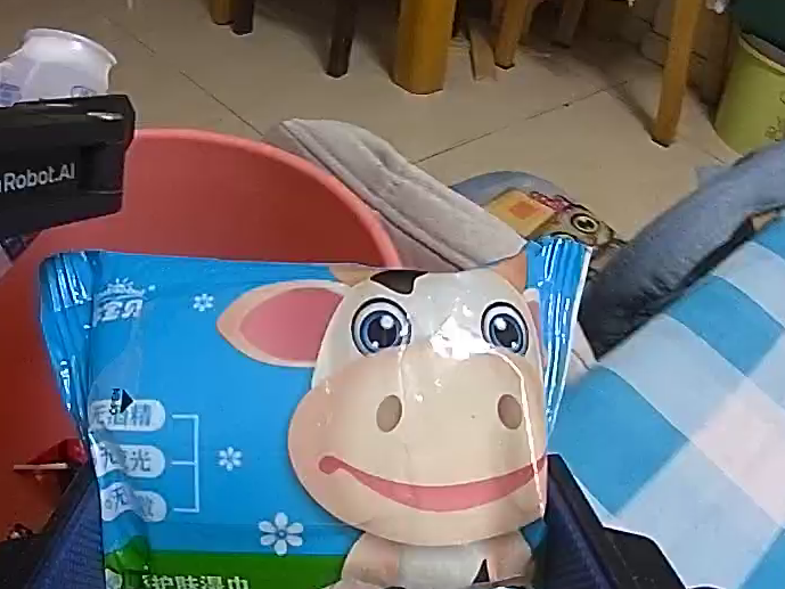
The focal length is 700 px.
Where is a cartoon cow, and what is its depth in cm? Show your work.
Pixel: (416, 434)
Edges: (289, 443), (544, 416)
Span in pixels = sqrt((544 - 289)^2 + (443 - 416)^2) = 256 px
Actual span ≈ 4.0 cm
Depth = focal length * actual span / span in pixels = 700 * 4.0 / 256 = 10.9 cm
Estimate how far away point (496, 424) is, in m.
0.104
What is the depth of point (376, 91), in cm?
140.0
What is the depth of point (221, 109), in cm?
132.0
